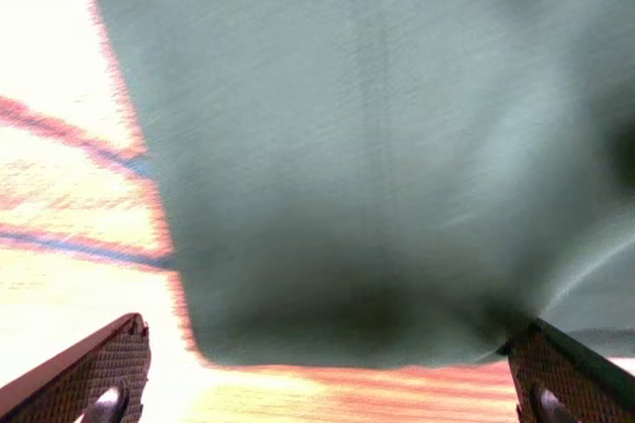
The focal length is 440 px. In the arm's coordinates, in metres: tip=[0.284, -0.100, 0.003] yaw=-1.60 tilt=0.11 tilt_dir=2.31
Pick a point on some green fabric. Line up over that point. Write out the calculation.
Green fabric: at (450, 114)
Spot straight below the gripper: (335, 287)
Offset right in the picture ~ 0.021 m
Offset up in the picture ~ 0.047 m
Picture right, in the arm's axes = (cos(yaw), sin(yaw)) = (cos(-1.60), sin(-1.60)) = (-0.029, -1.000)
Picture up, in the arm's axes = (-sin(yaw), cos(yaw)) = (1.000, -0.029)
Move = offset right * picture right + offset up * picture up = 0.021 * (-0.029, -1.000) + 0.047 * (1.000, -0.029) = (0.046, -0.022) m
New position = tip + move = (0.284, -0.100) + (0.046, -0.022) = (0.330, -0.122) m
Length of the move = sqrt(0.046**2 + (-0.022)**2) = 0.051 m
Lined up already (within 0.02 m)? 0.051 >= 0.02, so no
